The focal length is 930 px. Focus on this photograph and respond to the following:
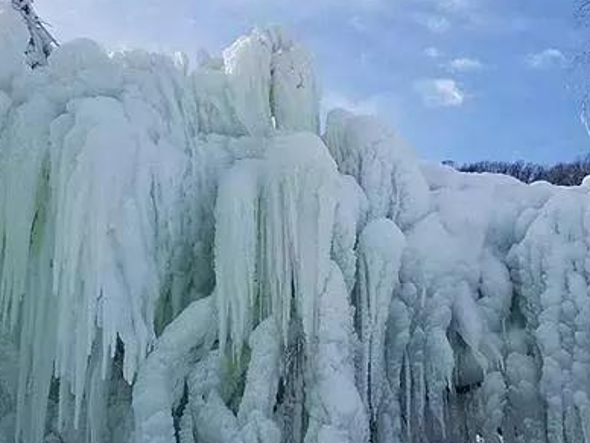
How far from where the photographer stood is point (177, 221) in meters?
6.54

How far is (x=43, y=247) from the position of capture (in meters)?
6.31

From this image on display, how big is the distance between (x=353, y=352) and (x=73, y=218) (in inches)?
81.7

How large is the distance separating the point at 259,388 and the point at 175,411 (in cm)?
65

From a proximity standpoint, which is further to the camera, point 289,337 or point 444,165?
point 444,165

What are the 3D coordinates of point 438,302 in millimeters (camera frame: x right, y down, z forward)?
(1055, 592, 6774)

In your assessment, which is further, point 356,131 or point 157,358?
point 356,131

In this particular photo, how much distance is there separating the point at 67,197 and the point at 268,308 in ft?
5.05

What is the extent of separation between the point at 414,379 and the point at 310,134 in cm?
193

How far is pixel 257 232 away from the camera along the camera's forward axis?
6512mm

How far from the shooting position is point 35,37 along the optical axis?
8693 mm

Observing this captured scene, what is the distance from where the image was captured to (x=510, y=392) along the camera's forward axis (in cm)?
686

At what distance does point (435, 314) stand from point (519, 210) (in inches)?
50.3

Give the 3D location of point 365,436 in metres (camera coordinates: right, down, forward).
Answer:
(0.47, 1.42, 6.14)

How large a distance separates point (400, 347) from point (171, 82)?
2.58m

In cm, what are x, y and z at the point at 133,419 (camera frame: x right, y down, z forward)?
(-108, 132, 633)

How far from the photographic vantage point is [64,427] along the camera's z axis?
695cm

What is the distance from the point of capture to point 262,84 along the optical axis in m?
7.34

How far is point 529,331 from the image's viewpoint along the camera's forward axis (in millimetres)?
6884

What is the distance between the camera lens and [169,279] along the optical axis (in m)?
6.73
